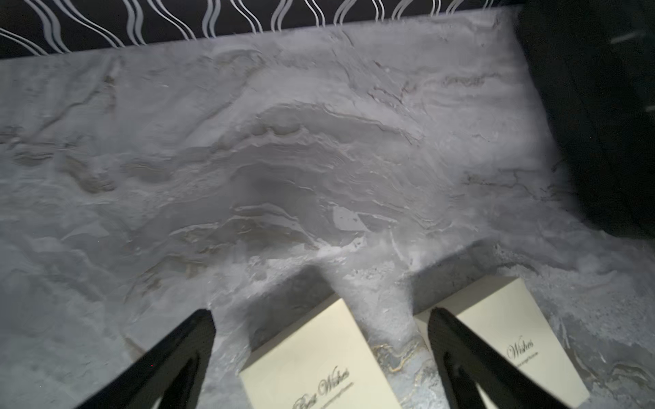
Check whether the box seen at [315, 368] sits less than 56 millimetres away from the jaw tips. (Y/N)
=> N.
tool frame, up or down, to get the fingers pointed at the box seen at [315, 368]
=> Down.
